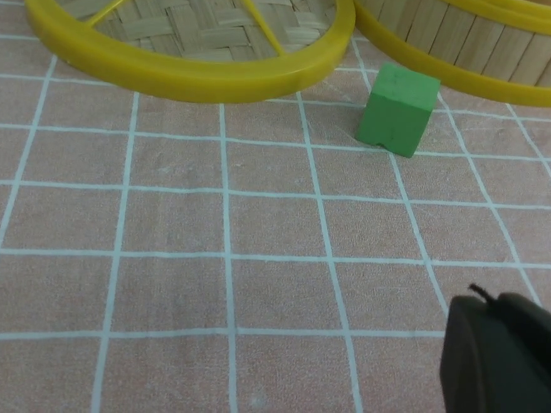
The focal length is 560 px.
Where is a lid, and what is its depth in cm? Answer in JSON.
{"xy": [183, 37], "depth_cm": 36.1}
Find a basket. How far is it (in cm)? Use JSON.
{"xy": [498, 37], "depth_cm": 34.7}
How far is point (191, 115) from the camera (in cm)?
32.1
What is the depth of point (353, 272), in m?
0.26
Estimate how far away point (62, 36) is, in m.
0.33
